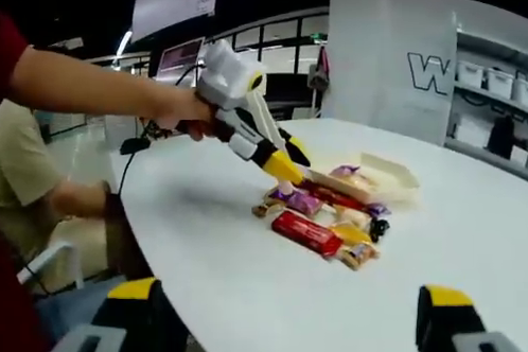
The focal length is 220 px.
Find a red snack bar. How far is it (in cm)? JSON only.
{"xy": [292, 225], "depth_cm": 24.9}
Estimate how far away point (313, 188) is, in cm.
34.4
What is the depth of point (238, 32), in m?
3.855
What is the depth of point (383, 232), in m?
0.256
